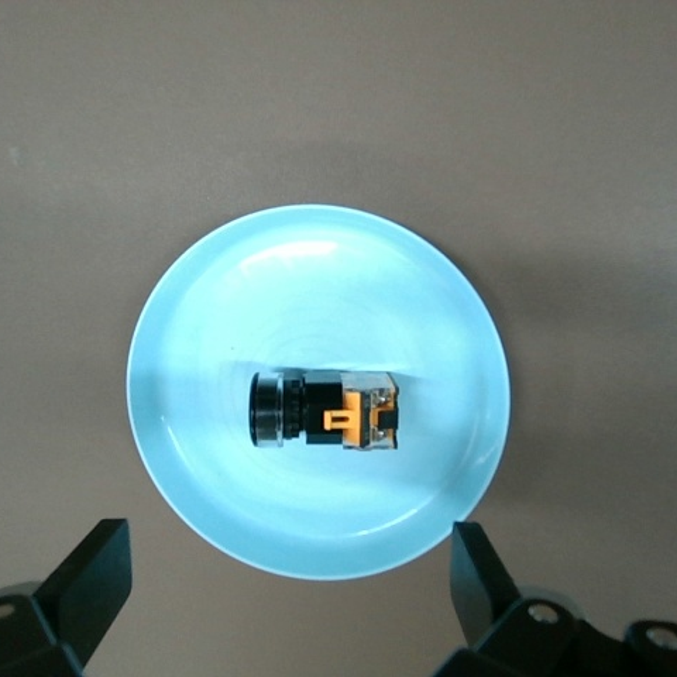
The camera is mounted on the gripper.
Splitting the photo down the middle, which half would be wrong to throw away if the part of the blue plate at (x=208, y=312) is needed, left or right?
left
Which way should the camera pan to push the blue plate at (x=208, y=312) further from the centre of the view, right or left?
right
